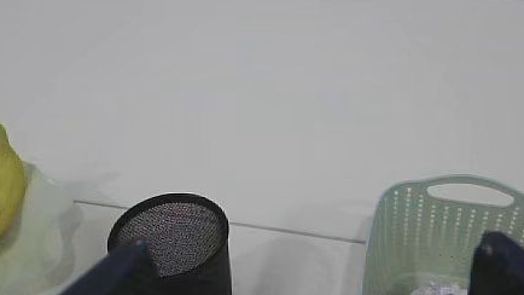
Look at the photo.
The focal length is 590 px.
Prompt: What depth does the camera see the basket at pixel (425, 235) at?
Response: ~509 mm.

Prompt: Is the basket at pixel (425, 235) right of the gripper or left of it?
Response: Right.

